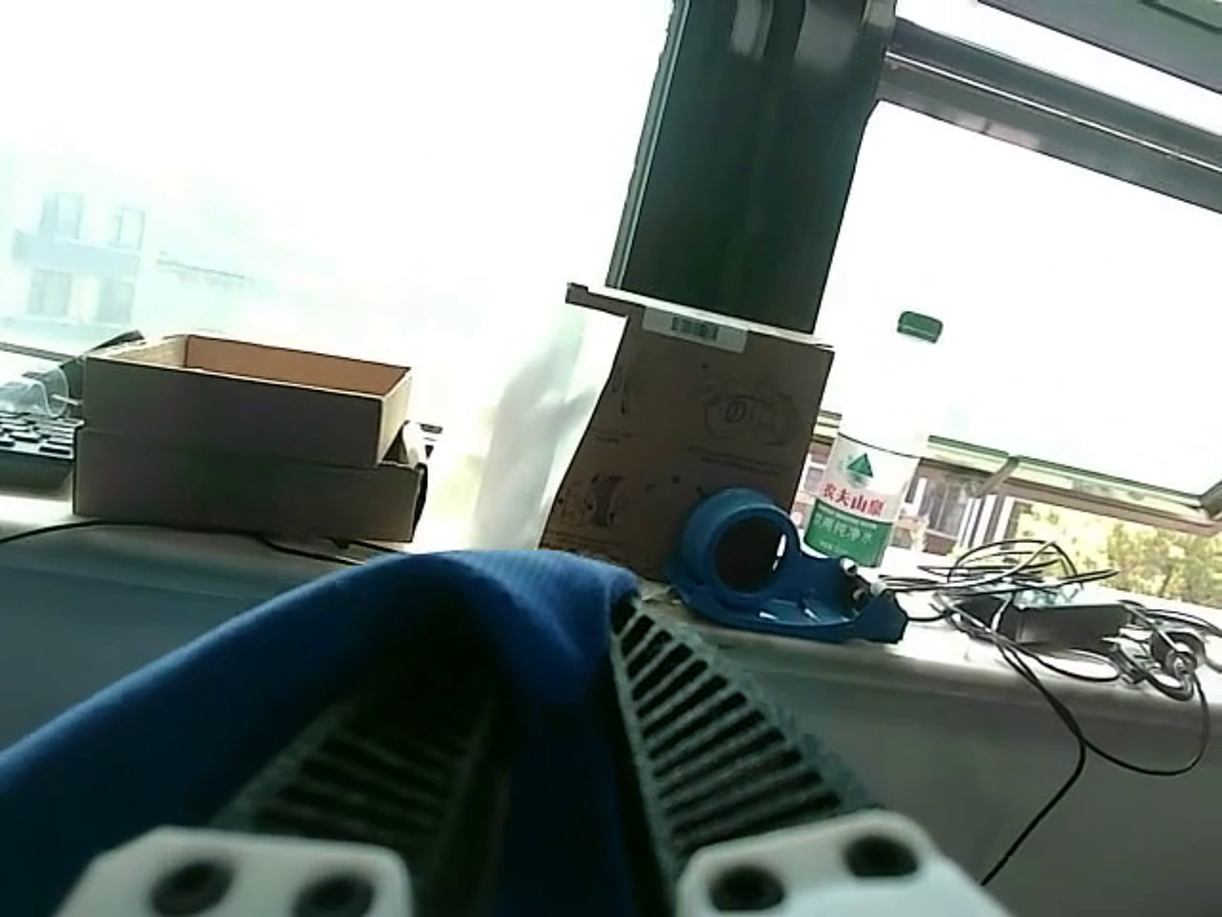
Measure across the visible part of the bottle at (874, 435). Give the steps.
Physical size ≈ 5.8 cm
Edges: (841, 427), (924, 448)
Size in pixels = √((924 − 841)² + (448 − 427)²) = 86 px
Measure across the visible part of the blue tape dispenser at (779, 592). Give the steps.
Physical size ≈ 11.9 cm
Edges: (688, 520), (841, 641)
Size in pixels = √((841 − 688)² + (641 − 520)²) = 195 px
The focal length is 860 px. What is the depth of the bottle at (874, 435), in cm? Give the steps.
Depth = focal length × physical size / size in pixels = 860 × 5.8 / 86 = 58.0 cm
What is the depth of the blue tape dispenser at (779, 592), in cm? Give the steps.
Depth = focal length × physical size / size in pixels = 860 × 11.9 / 195 = 52.5 cm
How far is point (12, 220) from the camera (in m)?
1.002
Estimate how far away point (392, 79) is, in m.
1.010
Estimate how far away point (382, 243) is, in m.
1.046
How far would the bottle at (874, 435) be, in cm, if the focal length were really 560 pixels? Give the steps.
Depth = focal length × physical size / size in pixels = 560 × 5.8 / 86 = 37.8 cm
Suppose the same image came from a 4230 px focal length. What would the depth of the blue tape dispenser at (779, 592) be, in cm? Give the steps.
Depth = focal length × physical size / size in pixels = 4230 × 11.9 / 195 = 258.1 cm
